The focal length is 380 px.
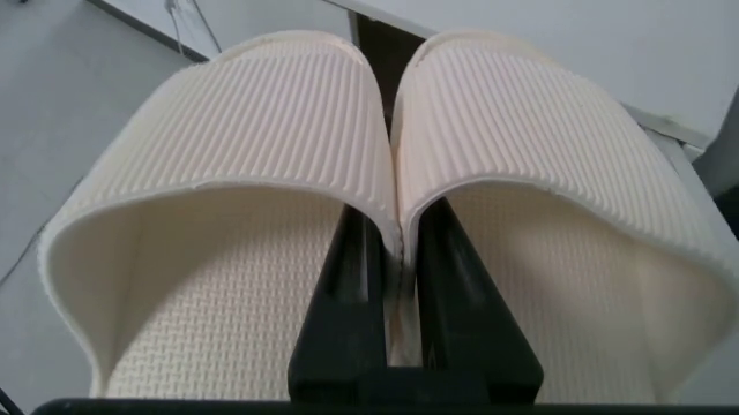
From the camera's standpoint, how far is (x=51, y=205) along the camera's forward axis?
1194 millimetres
